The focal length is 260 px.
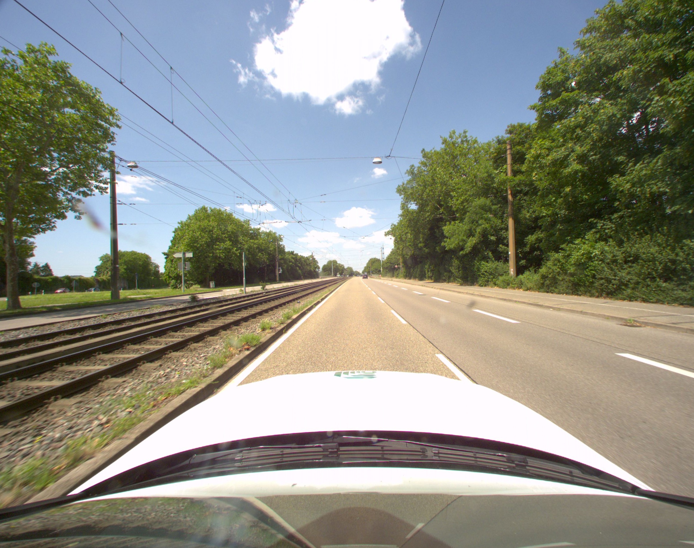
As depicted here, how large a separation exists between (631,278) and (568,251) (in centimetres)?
366

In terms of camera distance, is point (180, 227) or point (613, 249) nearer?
point (613, 249)

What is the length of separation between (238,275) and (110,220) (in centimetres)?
4225

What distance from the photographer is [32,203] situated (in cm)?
1469

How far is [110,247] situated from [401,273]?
192 feet

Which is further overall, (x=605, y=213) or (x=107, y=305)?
(x=107, y=305)

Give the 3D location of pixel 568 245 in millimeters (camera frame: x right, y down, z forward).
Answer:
(12029, -1483, 14408)

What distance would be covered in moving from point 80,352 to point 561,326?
11523mm

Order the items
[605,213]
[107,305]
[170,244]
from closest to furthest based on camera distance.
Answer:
[605,213], [107,305], [170,244]

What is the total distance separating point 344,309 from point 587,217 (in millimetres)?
15942

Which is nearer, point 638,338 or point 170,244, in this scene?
point 638,338

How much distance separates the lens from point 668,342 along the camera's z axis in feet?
18.3

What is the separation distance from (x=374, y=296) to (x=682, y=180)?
14.2 metres

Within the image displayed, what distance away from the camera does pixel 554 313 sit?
9.66m

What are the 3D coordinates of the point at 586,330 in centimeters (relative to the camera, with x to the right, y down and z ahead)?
(625, 152, 692)

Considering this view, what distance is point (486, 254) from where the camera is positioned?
23832mm

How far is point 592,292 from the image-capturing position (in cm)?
1308

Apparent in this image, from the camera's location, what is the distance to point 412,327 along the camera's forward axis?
734 cm

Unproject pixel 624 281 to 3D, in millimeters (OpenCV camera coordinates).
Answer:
(12099, 404, 11537)

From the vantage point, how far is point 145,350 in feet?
19.0

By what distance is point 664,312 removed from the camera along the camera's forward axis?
27.3 feet

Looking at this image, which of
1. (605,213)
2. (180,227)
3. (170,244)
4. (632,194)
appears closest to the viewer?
(632,194)

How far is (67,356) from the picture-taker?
534 cm
